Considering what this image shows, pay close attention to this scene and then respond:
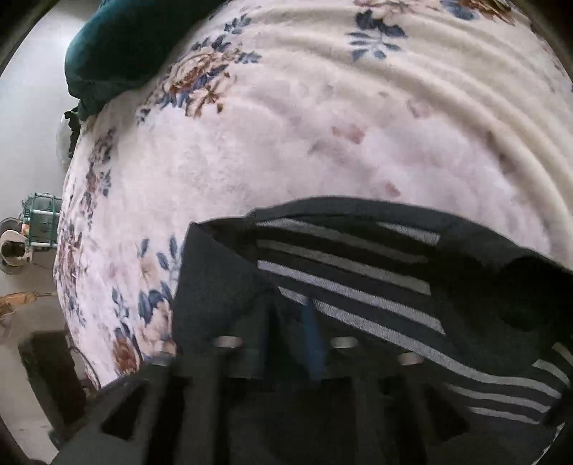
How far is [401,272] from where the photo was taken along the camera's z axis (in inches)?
4.81

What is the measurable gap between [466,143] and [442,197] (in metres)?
0.05

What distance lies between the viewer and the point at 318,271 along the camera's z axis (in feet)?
0.47

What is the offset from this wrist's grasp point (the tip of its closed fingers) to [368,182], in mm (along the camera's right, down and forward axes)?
(52, -78, 9)

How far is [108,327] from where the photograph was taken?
254 mm

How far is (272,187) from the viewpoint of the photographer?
0.16 meters

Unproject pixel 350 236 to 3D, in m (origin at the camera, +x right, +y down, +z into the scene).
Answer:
(0.037, -0.004, 0.130)

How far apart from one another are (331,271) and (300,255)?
23 mm

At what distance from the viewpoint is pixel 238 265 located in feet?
0.40

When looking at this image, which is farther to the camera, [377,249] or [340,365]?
[377,249]

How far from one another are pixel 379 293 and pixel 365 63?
0.612 feet

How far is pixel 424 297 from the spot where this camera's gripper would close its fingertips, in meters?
0.08

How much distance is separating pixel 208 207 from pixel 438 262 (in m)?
0.18

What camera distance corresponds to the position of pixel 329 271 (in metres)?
0.14

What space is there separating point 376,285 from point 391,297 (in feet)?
0.04

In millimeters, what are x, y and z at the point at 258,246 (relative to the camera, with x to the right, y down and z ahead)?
(-22, 2, 155)

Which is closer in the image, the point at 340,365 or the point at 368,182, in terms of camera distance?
the point at 340,365

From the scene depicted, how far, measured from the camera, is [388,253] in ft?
0.41

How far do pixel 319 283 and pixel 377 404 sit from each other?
9.7cm

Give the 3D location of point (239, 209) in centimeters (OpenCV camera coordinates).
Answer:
(-3.9, -2.7, 17.0)

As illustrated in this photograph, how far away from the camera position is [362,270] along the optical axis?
13.2cm

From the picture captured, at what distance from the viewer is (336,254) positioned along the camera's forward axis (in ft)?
0.45

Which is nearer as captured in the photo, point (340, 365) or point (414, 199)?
point (340, 365)
